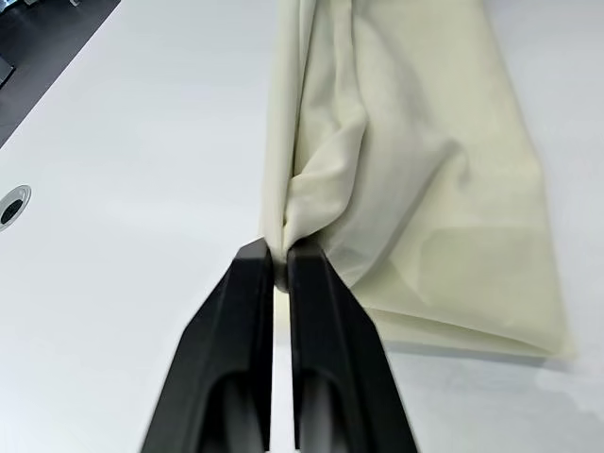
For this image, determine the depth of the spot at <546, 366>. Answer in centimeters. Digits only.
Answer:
12.1
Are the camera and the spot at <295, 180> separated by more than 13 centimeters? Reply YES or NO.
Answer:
NO
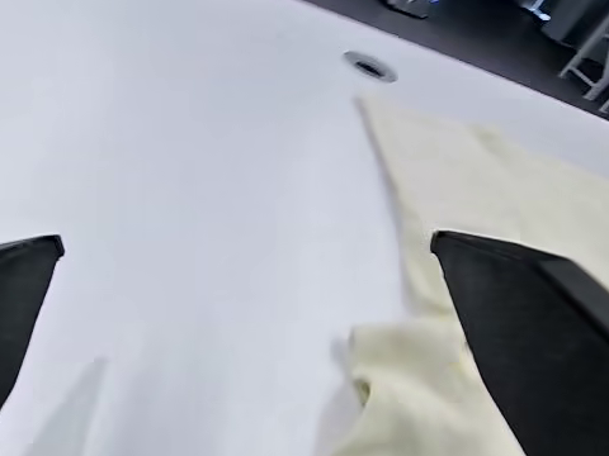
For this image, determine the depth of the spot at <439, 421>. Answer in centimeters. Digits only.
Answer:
15.4
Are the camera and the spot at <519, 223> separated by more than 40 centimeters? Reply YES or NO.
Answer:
NO
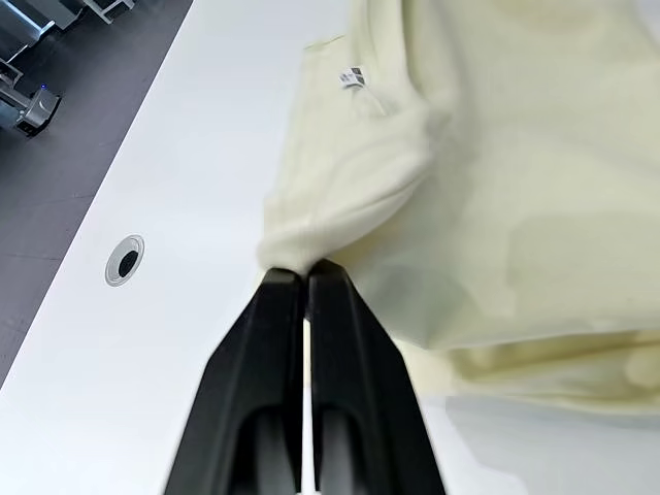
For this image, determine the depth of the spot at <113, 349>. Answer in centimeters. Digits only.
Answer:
31.4
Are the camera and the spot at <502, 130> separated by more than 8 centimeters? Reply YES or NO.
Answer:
YES
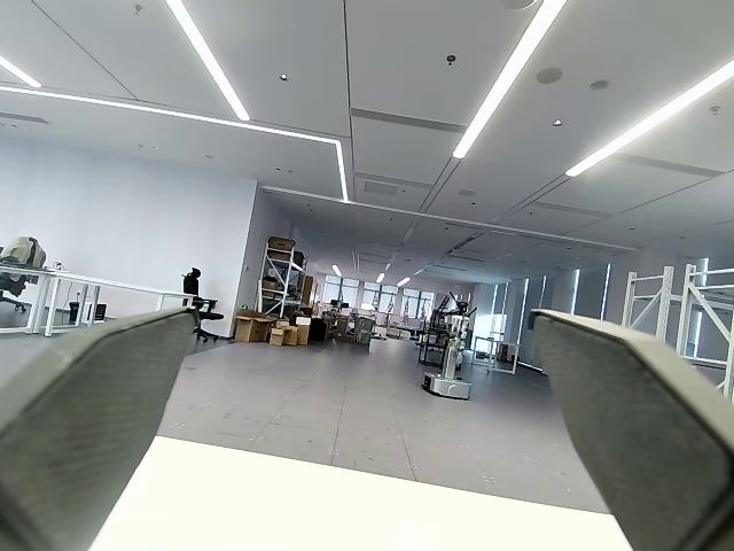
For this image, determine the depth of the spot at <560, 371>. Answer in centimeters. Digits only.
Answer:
8.1
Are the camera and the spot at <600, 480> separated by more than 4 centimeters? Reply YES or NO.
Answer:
YES
